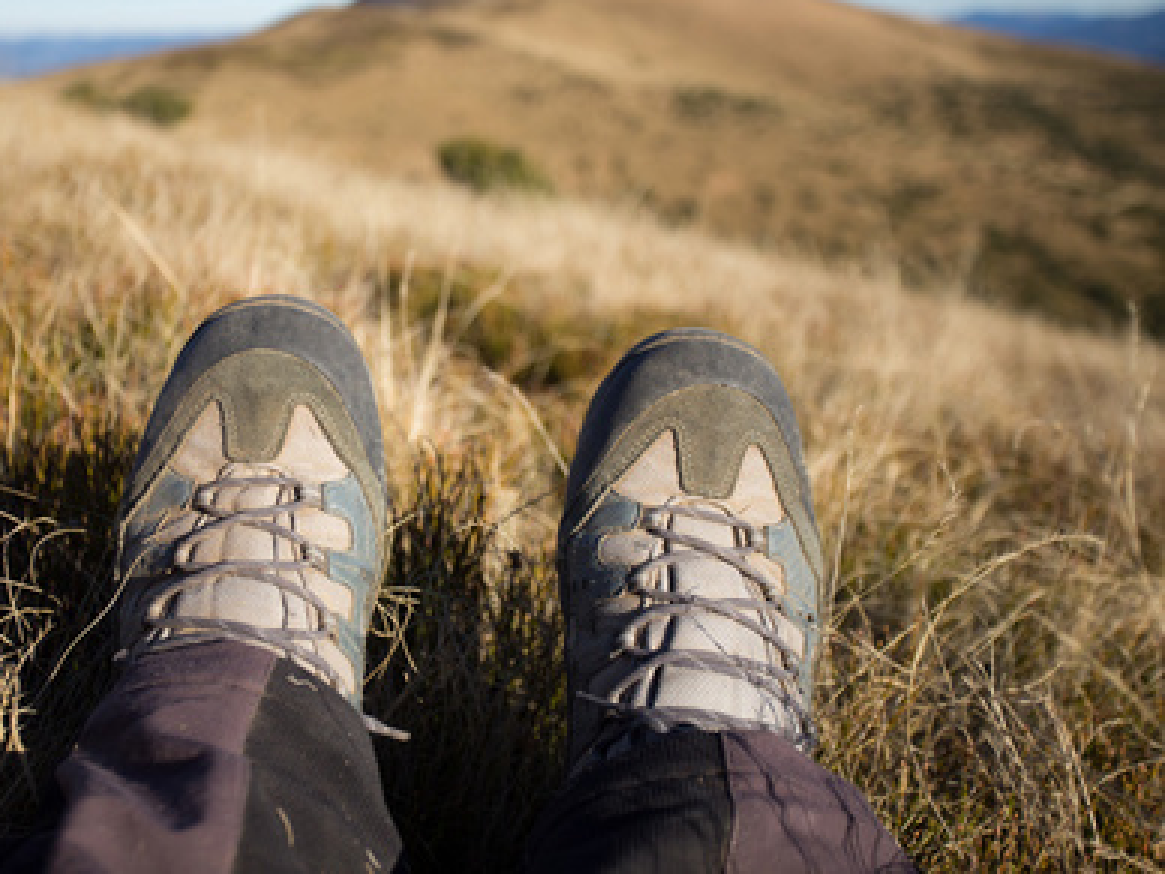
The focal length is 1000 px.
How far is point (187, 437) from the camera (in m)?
0.439
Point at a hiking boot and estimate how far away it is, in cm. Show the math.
Pixel: (689, 551)
Edge pixels: (686, 725), (695, 331)
Apparent size = √((695 - 686)² + (725 - 331)²) = 394 px
Physical size ≈ 17.0 cm
Distance from the camera = focal length × physical size / apparent size = 1000 × 17.0 / 394 = 43.1 cm
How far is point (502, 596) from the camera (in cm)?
41.1
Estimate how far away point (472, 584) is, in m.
0.425
